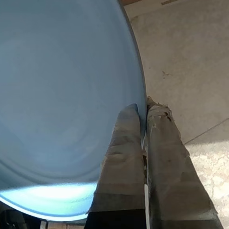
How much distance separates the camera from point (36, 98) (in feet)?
0.637

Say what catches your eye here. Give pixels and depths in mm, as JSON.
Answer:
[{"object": "dish", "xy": [18, 92], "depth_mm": 198}]

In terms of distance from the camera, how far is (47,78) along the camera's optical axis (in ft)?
0.601

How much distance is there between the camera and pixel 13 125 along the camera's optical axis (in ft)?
0.697

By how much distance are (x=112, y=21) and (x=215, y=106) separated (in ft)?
1.781

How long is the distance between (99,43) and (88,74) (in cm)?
2.3

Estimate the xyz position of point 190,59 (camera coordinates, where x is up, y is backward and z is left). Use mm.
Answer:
(131, -608, -182)

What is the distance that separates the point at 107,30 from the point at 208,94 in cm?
52.9

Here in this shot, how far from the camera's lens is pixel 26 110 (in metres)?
0.202

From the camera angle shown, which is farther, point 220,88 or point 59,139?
point 220,88

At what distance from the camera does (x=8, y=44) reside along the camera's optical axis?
0.185 meters

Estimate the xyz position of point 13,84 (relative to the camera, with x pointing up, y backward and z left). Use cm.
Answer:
(2.2, -19.8, 7.7)

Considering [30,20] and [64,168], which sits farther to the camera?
[64,168]

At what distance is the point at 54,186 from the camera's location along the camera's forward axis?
0.208 metres

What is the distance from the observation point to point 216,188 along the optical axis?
2.226ft

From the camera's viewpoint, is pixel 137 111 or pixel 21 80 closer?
pixel 137 111

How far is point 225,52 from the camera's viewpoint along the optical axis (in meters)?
0.581
